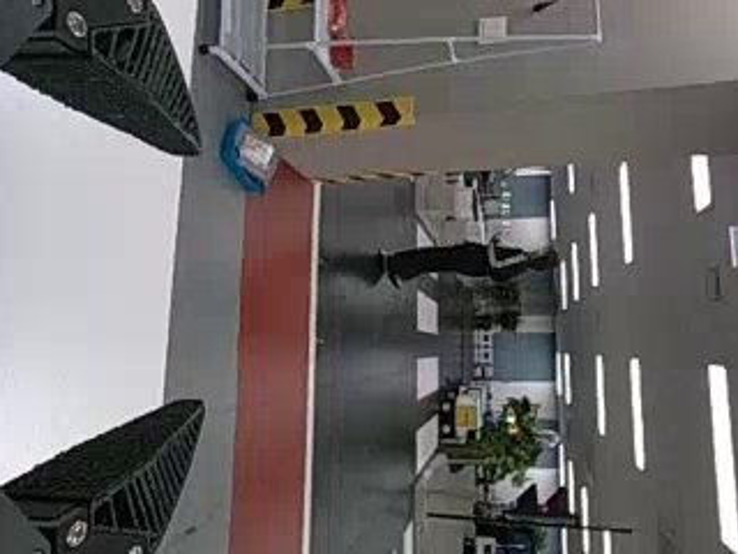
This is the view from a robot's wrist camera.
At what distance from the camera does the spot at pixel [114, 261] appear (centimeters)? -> Around 53.3 cm.
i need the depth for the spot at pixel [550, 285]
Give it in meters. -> Around 13.306 m.
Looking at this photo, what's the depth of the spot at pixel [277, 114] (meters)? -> Around 2.413 m.
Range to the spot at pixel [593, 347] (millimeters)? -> Around 8443 mm.
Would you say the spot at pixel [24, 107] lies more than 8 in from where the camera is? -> Yes.
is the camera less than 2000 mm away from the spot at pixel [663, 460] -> No.
